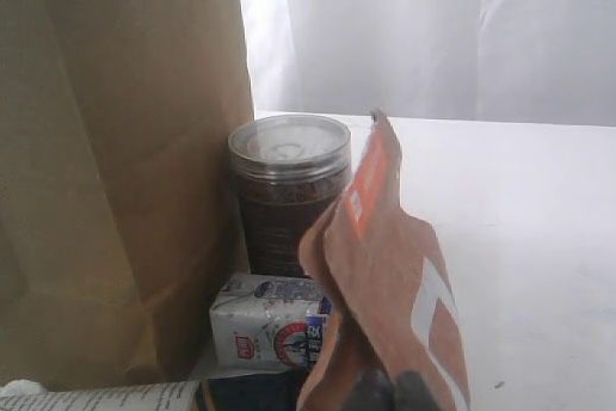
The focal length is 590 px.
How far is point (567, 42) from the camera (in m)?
0.734
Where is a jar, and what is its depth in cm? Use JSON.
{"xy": [289, 160], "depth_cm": 34.5}
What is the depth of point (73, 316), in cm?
33.3
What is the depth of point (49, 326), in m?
0.340
